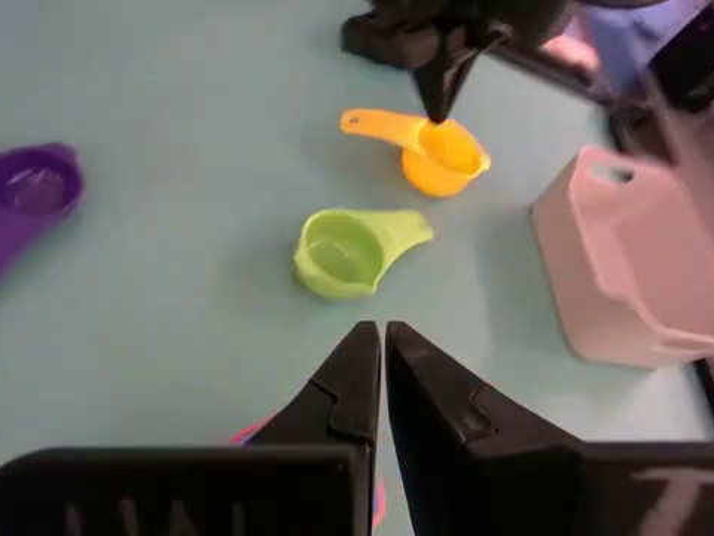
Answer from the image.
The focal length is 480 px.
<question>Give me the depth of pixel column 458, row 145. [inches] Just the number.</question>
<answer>18.2</answer>
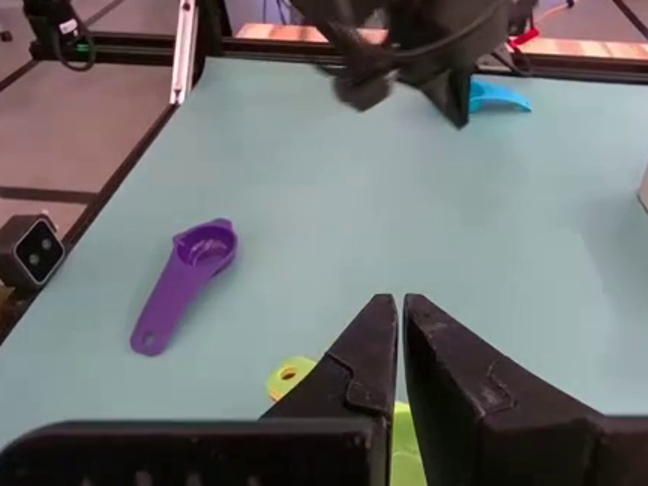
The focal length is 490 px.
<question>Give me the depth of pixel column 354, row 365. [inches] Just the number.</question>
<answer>2.8</answer>
